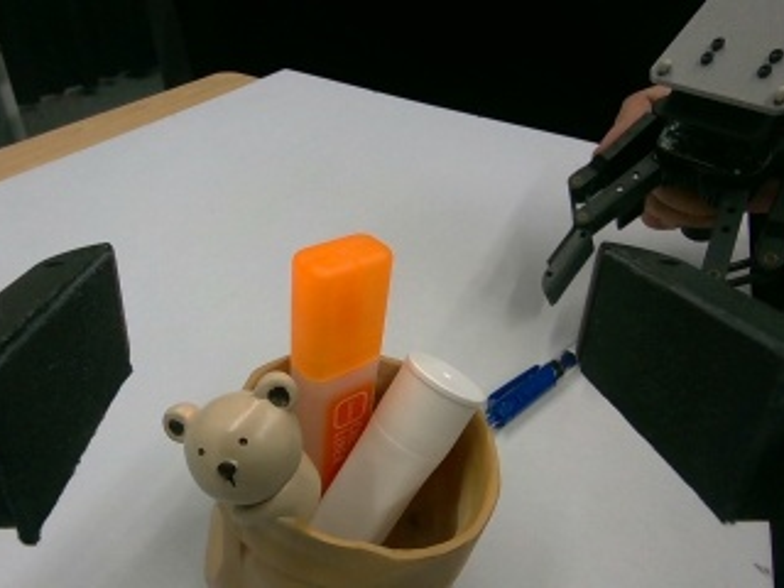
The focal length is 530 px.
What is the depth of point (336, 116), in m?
0.55
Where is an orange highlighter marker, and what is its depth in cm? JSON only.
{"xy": [341, 331], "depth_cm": 14.1}
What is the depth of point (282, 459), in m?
0.12
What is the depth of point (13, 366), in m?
0.07
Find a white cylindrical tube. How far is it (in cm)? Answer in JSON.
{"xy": [398, 447], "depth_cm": 14.7}
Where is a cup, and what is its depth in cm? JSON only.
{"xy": [434, 515], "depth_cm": 17.6}
